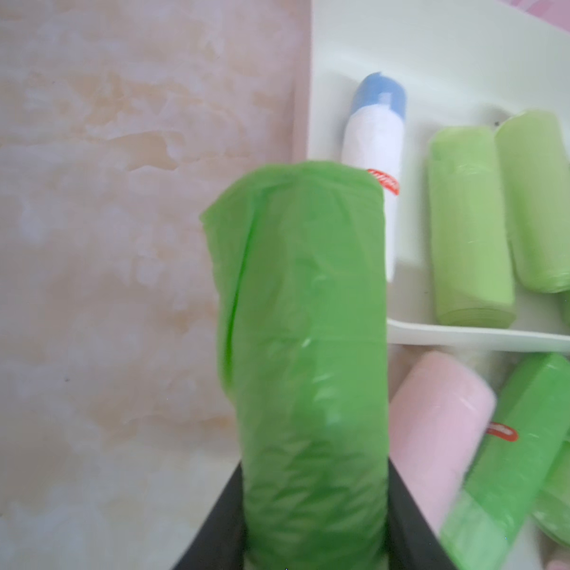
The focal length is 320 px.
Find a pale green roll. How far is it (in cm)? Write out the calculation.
Position in the image: (546, 230)
Endpoints: (523, 113), (558, 291)
Apparent span = sqrt((558 - 523)**2 + (291 - 113)**2) = 181 px
True span ~ 15.0 cm
Distance from the camera = focal length * true span / apparent span = 320 * 15.0 / 181 = 26.5 cm
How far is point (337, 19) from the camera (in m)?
0.26
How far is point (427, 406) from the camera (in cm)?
17.7
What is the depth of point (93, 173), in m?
0.20
